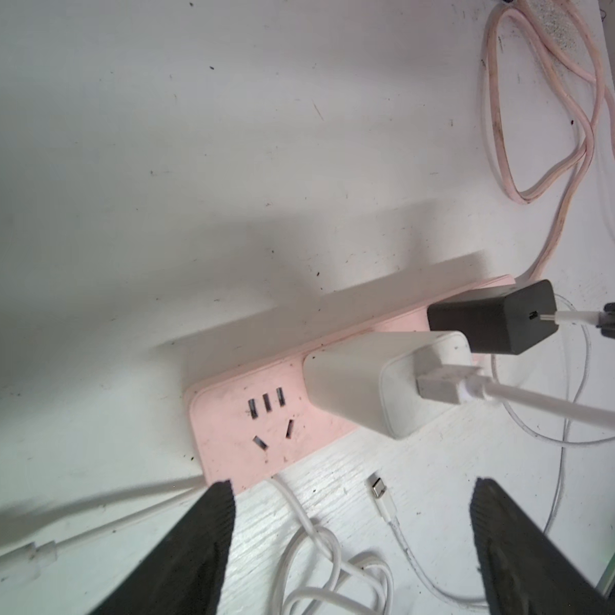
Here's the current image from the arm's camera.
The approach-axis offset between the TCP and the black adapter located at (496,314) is 0.08 m.
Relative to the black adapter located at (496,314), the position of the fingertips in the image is lower.
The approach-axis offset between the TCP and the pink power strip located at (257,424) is 0.05 m.
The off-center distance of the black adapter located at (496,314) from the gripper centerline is 0.07 m right.
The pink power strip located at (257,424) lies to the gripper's left.
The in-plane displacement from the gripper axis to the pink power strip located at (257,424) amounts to 0.04 m left and 0.02 m down.
